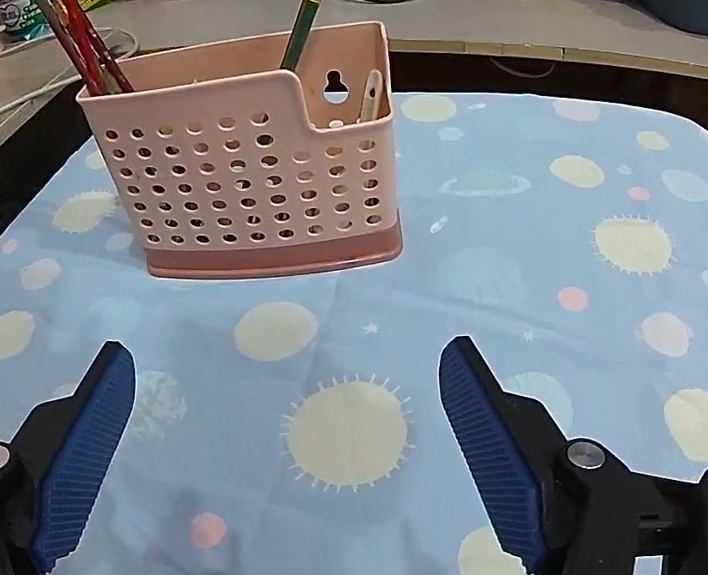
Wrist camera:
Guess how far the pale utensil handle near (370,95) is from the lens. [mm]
322 mm
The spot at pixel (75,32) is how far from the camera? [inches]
10.3 in
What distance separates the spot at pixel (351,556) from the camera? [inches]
9.0 in
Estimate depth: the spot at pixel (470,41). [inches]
20.9 in
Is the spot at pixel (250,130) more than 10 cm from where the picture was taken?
yes
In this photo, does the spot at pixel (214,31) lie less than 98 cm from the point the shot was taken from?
yes
